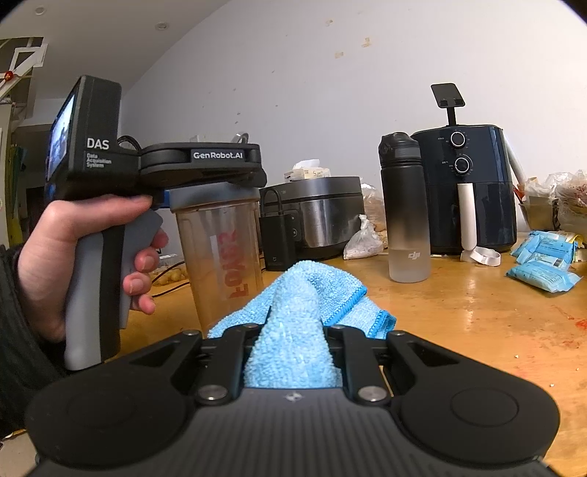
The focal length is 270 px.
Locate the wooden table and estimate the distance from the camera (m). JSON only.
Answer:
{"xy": [477, 315], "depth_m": 0.258}

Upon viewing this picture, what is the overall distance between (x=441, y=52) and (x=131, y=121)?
2.621 meters

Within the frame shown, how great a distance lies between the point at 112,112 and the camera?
0.424 ft

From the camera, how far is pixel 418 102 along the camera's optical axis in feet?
2.829

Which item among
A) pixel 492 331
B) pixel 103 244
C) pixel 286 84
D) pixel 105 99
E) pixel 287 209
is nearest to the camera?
pixel 105 99

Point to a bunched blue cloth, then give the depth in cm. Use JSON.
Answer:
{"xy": [301, 312], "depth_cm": 10.4}

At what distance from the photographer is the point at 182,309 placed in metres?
0.423

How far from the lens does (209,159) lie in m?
0.170

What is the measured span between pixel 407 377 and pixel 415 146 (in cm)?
41.2

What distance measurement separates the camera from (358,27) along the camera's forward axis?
0.893m

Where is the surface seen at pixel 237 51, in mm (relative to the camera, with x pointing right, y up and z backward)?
(-315, 1158, -1291)

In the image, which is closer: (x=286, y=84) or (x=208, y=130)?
(x=286, y=84)

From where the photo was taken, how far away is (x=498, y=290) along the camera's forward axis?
30.6 centimetres

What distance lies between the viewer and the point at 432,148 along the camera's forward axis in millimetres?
522

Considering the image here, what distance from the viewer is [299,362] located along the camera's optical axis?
8.0 centimetres

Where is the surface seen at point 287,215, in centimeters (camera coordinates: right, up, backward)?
(-0.8, 7.3, -61.2)

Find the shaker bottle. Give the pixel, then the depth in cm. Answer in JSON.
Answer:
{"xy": [219, 253], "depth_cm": 25.0}

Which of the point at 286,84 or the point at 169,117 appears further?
the point at 169,117

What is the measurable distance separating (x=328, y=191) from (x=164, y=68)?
2.064m

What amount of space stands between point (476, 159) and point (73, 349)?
683 millimetres
